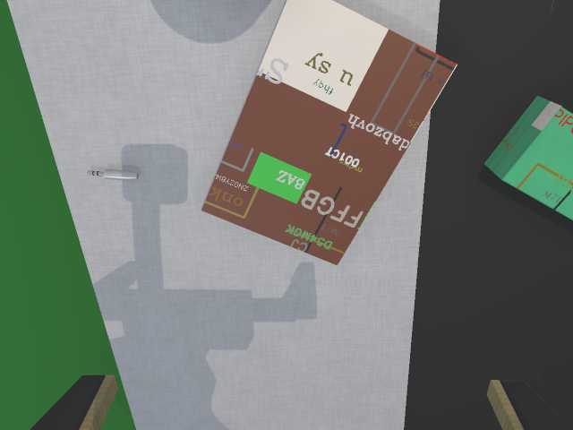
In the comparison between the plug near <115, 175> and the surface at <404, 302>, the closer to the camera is the plug near <115, 175>.
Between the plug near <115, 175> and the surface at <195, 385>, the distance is 23.4 centimeters.
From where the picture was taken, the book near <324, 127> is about 32.1 centimeters away.
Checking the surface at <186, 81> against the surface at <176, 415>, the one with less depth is the surface at <186, 81>.
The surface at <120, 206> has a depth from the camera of 36.5 centimeters.
